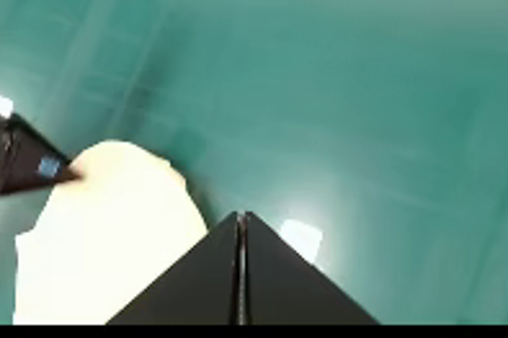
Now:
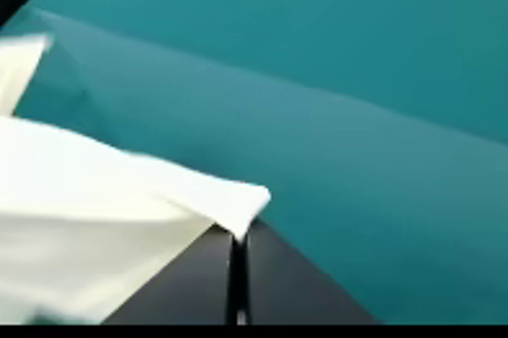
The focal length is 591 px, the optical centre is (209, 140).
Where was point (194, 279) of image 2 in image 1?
on the gripper
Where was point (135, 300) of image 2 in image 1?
on the gripper
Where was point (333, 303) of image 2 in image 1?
on the gripper
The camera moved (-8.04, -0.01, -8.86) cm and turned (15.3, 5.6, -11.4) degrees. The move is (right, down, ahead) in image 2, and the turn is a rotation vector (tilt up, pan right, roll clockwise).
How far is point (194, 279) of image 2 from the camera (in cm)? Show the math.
Same point in image 1: it moves with the camera, so can't triangulate
Estimated depth ~ 12.2 cm
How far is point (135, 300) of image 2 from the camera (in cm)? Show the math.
Same point in image 1: it moves with the camera, so can't triangulate
Estimated depth ~ 11.3 cm
